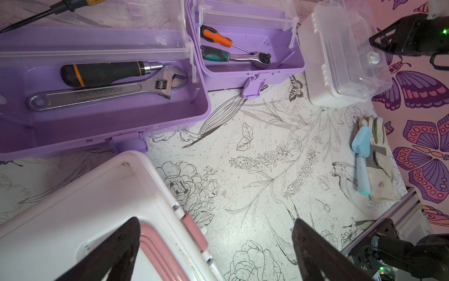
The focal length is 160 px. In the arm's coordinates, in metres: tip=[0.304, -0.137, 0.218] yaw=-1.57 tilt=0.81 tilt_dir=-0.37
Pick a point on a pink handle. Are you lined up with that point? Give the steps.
Pink handle: at (161, 253)
Spot straight below the gripper: (177, 199)
Error right in the image ≈ -0.027 m
Error up in the image ≈ -0.038 m
Image right, in the arm's axes = (cos(yaw), sin(yaw)) = (cos(-1.57), sin(-1.57)) = (0.001, -1.000)
Image up, in the arm's axes = (-sin(yaw), cos(yaw)) = (1.000, 0.001)
Move = error right · image right + error up · image up = -0.027 · (0.001, -1.000) + (-0.038) · (1.000, 0.001) = (-0.038, 0.027) m
Goal = tip + move = (0.304, -0.137) + (-0.038, 0.027) = (0.266, -0.110) m
Length of the move = √((-0.038)² + 0.027²) = 0.047 m
Lined up (within 0.02 m)? 0.047 ≥ 0.02, so no
